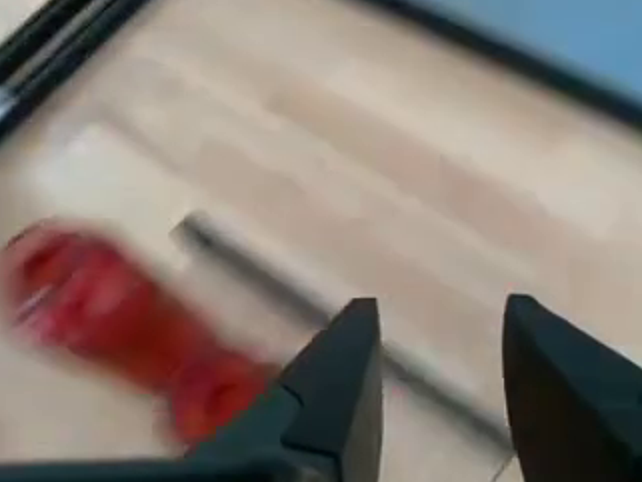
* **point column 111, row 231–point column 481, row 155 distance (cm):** 32.3
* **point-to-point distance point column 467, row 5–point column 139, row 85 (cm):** 128.3
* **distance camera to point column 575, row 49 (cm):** 157.1
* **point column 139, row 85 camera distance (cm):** 63.3
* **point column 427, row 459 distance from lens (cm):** 45.4
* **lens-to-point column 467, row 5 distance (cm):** 168.2
